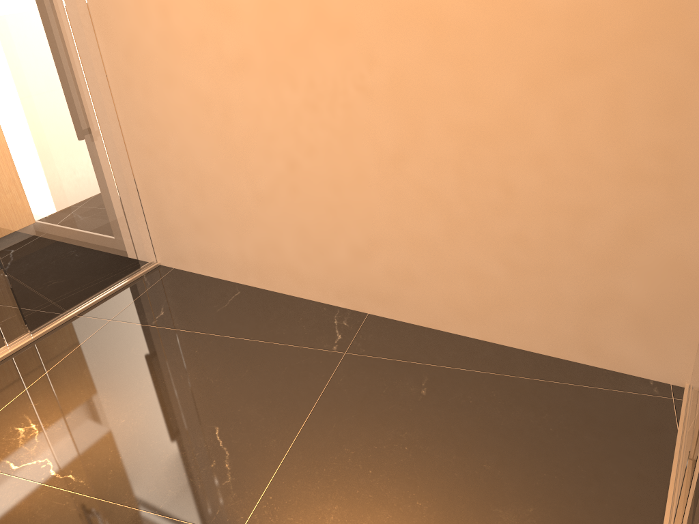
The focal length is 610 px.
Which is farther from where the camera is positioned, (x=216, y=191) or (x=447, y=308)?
(x=216, y=191)

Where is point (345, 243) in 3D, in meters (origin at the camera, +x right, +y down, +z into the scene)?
(-0.02, -0.09, 2.90)

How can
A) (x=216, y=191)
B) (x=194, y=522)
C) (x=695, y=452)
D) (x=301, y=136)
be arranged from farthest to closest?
(x=216, y=191) > (x=301, y=136) > (x=194, y=522) > (x=695, y=452)

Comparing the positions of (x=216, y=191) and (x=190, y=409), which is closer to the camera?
(x=190, y=409)

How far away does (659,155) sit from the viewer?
2027 millimetres

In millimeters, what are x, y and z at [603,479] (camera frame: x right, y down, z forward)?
(840, 718, 2000)

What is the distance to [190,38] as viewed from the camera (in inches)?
111

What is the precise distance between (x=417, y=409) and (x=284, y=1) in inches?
68.5

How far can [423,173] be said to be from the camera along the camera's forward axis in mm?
2517

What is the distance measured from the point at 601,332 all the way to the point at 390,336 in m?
0.92

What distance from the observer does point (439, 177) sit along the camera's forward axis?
249 centimetres

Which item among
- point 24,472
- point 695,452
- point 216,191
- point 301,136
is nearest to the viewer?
point 695,452

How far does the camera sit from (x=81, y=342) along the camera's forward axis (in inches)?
120

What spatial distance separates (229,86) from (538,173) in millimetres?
1478

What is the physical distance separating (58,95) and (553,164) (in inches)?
93.6

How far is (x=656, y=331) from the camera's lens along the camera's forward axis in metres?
2.31

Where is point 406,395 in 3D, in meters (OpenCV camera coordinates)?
(0.23, 0.54, 2.46)

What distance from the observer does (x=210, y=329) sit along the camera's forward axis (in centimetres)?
304

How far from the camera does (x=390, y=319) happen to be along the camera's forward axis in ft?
9.72

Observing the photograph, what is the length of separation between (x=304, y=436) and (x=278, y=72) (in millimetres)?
1547

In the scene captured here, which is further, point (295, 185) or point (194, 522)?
point (295, 185)

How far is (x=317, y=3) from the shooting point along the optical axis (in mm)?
2419

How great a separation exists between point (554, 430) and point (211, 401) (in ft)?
4.49
